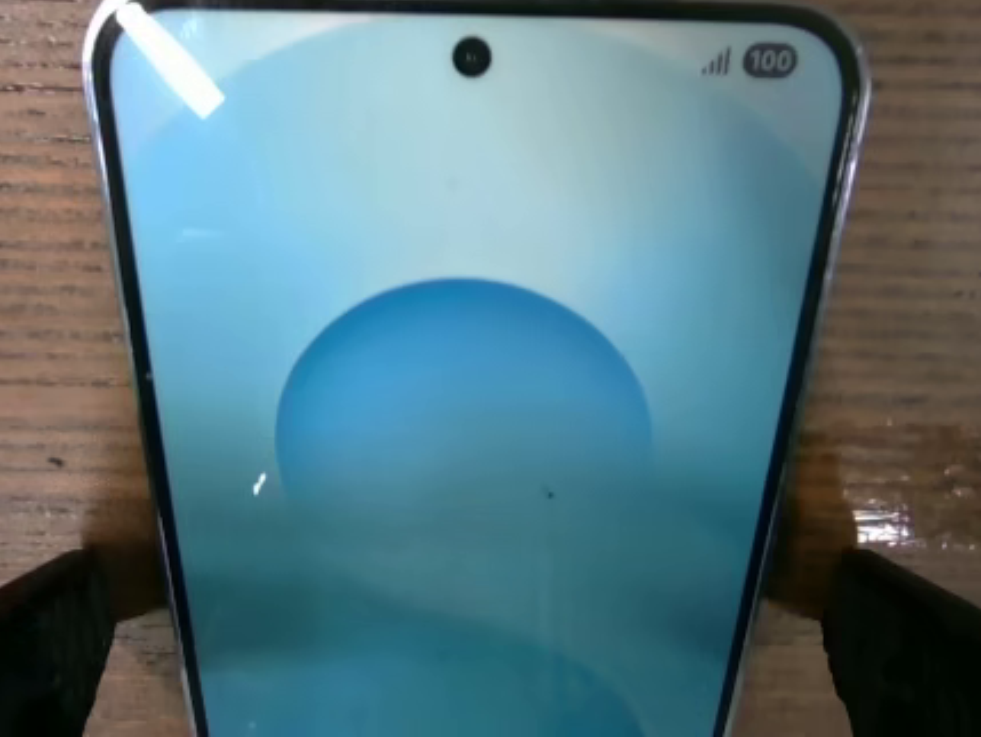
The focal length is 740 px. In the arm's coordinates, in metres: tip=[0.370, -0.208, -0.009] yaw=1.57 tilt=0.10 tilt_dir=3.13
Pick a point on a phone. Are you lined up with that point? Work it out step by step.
Phone: pixel (465, 371)
Where the gripper would land: (469, 589)
Error right in the image ≈ 0.000 m
Error up in the image ≈ 0.033 m
Image right, in the arm's axes = (cos(yaw), sin(yaw)) = (cos(1.57), sin(1.57)) = (0.001, 1.000)
Image up, in the arm's axes = (-sin(yaw), cos(yaw)) = (-1.000, 0.001)
Move = error right * image right + error up * image up = 0.000 * (0.001, 1.000) + 0.033 * (-1.000, 0.001) = (-0.033, 0.000) m
Target = tip + move = (0.370, -0.208) + (-0.033, 0.000) = (0.337, -0.208) m
Length of the move = sqrt((-0.033)^2 + 0.000^2) = 0.033 m
Lined up (within 0.02 m)? 0.033 >= 0.02, so no
